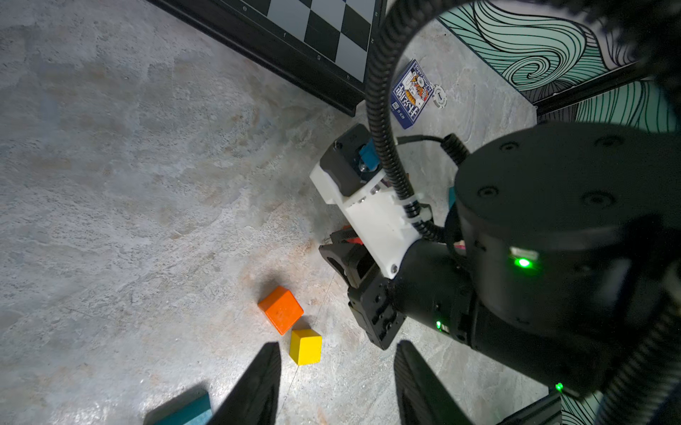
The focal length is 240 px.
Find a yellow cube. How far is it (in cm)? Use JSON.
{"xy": [306, 340], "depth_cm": 24.2}
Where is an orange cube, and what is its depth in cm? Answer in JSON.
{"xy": [280, 306], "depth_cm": 22.6}
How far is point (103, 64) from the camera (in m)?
0.20
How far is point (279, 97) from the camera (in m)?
0.28
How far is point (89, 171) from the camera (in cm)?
18.7
